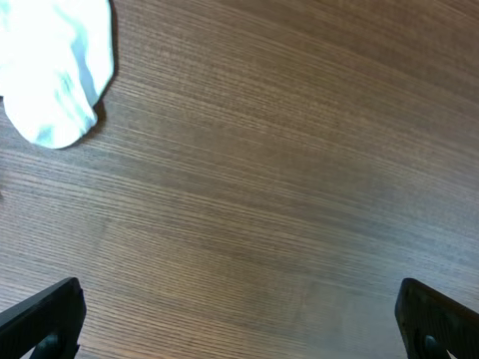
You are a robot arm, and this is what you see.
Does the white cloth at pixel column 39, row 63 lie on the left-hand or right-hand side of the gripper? Left for the white cloth at pixel column 39, row 63.
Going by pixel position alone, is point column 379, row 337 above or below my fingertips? Point column 379, row 337 appears below the fingertips in the photo.
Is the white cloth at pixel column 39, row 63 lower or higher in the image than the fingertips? In the image, the white cloth at pixel column 39, row 63 appears higher than the fingertips.
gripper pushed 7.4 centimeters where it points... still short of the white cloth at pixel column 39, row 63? Yes.
